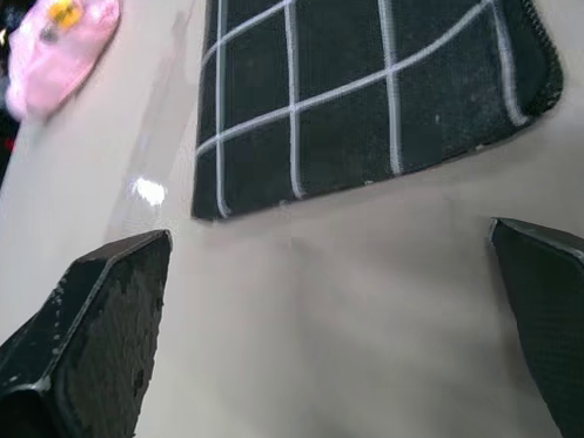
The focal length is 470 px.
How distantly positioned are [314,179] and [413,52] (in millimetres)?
42

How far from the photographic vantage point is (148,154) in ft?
0.764

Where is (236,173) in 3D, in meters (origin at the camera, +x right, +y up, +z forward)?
(-0.018, 0.015, 0.156)

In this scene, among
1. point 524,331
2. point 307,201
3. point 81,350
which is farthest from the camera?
point 307,201

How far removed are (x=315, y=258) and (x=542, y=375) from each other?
0.061 meters

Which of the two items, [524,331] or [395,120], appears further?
[395,120]

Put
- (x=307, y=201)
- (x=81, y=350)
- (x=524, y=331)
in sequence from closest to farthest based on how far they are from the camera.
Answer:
(x=81, y=350), (x=524, y=331), (x=307, y=201)

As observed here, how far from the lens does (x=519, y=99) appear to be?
0.092 m

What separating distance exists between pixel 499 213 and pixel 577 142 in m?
0.019

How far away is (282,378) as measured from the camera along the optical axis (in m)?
0.126

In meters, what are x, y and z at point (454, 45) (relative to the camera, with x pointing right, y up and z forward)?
(0.036, 0.038, 0.102)

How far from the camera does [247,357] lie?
13.8cm

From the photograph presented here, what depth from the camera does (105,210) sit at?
0.847ft

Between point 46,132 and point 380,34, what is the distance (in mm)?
376

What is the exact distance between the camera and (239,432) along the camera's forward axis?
13.3cm

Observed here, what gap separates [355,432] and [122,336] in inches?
2.39

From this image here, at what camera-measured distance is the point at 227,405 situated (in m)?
0.138

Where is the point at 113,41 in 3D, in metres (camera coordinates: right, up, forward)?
(-0.125, 0.124, 0.325)

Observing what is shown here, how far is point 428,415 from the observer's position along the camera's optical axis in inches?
3.73

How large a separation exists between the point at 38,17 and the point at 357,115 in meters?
0.314

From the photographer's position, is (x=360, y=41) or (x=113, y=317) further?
(x=360, y=41)

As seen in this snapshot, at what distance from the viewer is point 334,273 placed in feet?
0.396
